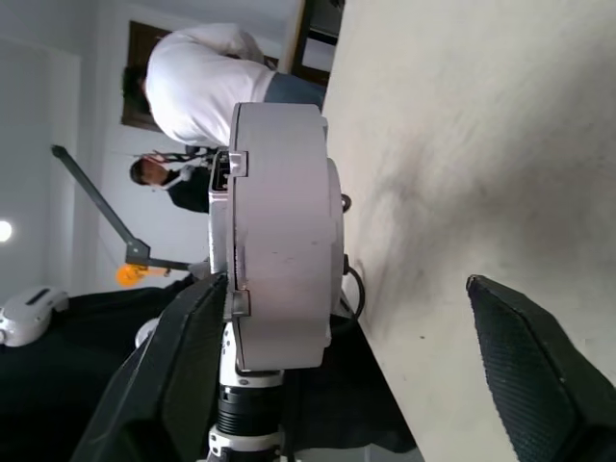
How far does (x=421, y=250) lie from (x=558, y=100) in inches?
4.53

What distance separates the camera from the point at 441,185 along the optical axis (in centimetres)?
22.7

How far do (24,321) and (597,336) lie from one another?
0.73 m

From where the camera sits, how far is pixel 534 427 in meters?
0.07

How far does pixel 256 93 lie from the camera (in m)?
1.28

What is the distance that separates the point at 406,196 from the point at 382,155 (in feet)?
0.23

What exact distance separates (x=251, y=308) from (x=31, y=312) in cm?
67.4

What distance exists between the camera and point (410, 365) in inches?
9.20

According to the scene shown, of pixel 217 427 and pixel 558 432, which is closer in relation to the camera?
pixel 558 432

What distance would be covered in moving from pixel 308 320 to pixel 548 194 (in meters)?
0.11

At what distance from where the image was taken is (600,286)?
12.3 cm

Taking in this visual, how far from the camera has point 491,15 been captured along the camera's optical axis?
0.20 m

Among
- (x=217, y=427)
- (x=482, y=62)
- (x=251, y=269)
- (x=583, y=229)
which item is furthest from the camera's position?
(x=217, y=427)

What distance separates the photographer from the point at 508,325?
3.20 inches

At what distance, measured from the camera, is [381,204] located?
312mm

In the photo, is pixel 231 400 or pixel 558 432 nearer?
pixel 558 432

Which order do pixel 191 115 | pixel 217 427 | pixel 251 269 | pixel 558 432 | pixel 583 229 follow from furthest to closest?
pixel 191 115
pixel 217 427
pixel 583 229
pixel 251 269
pixel 558 432

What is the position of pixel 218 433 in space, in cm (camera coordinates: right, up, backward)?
(-5.8, -14.1, -25.8)

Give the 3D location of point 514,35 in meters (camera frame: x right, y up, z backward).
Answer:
(0.103, 0.094, -0.180)

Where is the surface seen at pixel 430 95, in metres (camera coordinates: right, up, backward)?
(0.087, 0.091, -0.254)

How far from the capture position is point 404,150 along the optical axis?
0.28 m

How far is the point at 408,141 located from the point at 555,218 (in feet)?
0.49

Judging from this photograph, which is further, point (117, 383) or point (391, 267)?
point (391, 267)
